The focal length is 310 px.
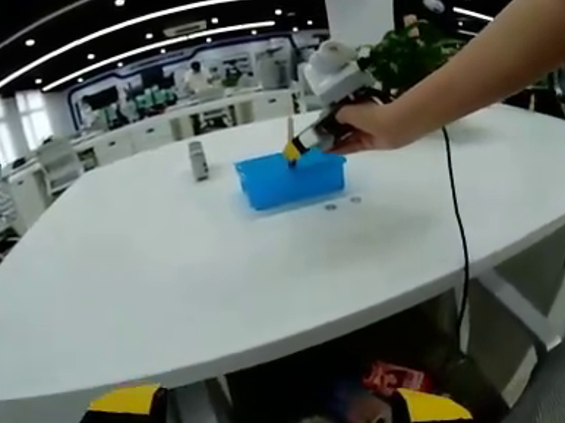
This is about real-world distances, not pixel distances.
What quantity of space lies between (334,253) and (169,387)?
22.6 cm

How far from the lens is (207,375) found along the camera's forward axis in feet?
0.764

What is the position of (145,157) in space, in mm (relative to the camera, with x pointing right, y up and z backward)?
(-503, 209, -1055)

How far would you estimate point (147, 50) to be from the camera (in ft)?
16.057

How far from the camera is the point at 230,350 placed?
0.239m

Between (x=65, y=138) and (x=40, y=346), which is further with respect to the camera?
(x=65, y=138)

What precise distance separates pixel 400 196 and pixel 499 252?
0.188 m

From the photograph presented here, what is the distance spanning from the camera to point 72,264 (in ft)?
1.380

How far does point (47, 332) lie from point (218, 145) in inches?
30.87

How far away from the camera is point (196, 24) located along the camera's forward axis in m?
4.803

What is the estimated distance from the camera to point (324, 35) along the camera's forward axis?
499.7 cm

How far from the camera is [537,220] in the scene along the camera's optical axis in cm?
33.7

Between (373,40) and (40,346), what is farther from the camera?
(373,40)

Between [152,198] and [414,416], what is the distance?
64.5cm

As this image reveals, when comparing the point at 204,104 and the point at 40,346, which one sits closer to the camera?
the point at 40,346

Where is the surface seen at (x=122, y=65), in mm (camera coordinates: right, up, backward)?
(-3053, 2905, -4917)

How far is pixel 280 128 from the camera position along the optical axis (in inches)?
42.31

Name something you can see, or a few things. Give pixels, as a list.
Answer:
- bare forearm [499,24]
